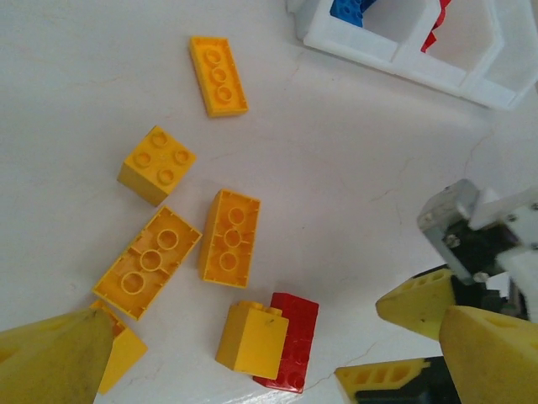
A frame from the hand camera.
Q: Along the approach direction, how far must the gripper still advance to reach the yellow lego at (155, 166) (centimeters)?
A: Looks like 11.5 centimeters.
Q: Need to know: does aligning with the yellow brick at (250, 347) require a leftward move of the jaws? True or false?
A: true
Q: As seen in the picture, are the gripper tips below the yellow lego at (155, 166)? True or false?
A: True.
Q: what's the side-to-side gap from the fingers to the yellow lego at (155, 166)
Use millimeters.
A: Around 69 millimeters to the left.
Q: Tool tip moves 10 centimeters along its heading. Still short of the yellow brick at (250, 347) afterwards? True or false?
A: false
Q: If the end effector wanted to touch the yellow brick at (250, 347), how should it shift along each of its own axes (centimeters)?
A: It's 1.4 centimeters to the left, 10.1 centimeters down and 7.8 centimeters forward in the gripper's frame.
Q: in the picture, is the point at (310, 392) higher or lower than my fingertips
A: In the picture, the point at (310, 392) appears lower than the fingertips.
